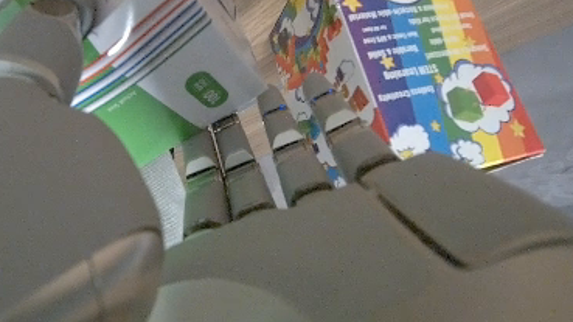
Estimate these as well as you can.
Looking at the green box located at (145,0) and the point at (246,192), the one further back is the point at (246,192).
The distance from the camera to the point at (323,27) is 21 cm.
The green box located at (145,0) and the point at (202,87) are 4 cm apart.
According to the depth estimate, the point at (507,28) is 43 cm from the camera.
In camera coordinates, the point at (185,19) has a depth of 10 cm.
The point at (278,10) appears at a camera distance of 24 cm.
